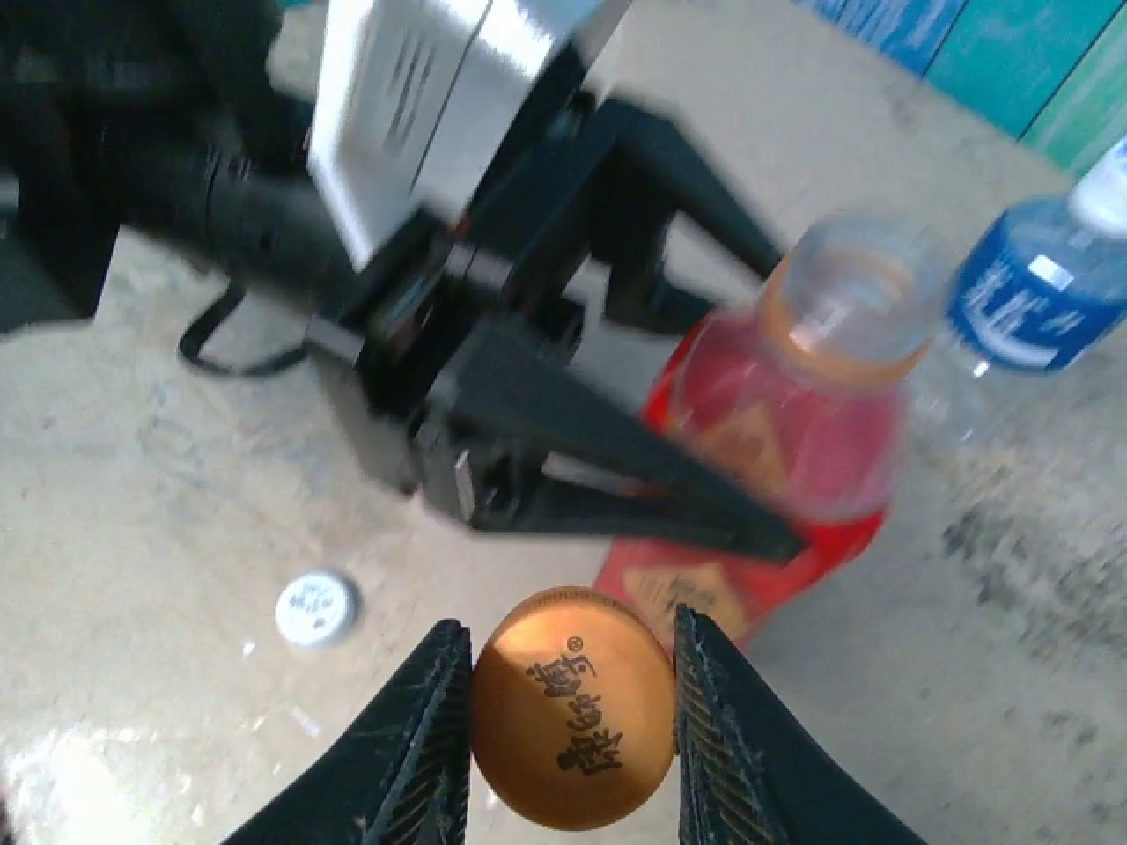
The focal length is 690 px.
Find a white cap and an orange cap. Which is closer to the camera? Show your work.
White cap: pixel (314, 611), depth ≈ 27.9 cm
Orange cap: pixel (573, 687), depth ≈ 9.2 cm
Comparison: 9.2 < 27.9
Closer to the camera: orange cap
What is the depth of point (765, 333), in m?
0.128
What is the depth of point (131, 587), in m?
0.288
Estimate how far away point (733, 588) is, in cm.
17.8
